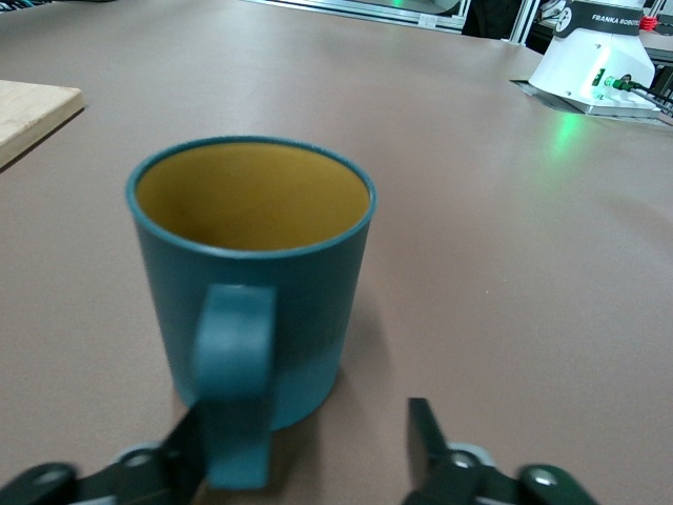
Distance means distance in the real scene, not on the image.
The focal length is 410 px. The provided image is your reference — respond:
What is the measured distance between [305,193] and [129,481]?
0.114 meters

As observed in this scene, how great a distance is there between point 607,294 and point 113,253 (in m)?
0.318

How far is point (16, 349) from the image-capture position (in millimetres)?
180

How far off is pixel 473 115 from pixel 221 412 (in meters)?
0.585

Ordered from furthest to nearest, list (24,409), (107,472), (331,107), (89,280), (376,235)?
1. (331,107)
2. (376,235)
3. (89,280)
4. (24,409)
5. (107,472)

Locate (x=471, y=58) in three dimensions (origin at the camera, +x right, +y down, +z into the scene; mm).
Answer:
(318, -479, 977)

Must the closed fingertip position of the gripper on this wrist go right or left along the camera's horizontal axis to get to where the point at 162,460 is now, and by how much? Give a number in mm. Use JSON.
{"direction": "left", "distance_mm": 39}

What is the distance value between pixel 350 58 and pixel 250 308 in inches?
30.96

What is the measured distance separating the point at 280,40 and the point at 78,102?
1.761 ft

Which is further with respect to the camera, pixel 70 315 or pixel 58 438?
pixel 70 315

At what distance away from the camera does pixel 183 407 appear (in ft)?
0.551

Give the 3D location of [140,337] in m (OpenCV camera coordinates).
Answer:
(-0.096, 0.038, 0.194)

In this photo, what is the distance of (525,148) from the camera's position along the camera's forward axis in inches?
19.53

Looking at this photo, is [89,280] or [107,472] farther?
[89,280]

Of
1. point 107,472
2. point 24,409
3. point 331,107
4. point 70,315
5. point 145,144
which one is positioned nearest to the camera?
point 107,472

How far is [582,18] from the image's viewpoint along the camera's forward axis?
685 mm

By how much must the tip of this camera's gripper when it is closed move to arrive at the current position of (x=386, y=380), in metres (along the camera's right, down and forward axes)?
(0.032, -0.004, 0.028)

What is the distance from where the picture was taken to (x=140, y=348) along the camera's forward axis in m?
0.189

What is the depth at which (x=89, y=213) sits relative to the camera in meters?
0.271

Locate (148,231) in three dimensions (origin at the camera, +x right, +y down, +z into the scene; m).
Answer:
(-0.052, -0.007, 0.110)

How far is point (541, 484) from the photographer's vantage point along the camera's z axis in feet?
0.320

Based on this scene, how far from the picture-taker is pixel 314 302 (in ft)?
0.410

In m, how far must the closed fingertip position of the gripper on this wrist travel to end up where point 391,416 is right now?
0.036

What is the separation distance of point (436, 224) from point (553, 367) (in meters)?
0.139

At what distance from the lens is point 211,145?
6.02 inches

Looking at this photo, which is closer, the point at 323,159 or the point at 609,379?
the point at 323,159

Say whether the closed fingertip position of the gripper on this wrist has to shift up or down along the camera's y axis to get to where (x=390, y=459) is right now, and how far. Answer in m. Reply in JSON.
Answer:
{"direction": "down", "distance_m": 0.018}
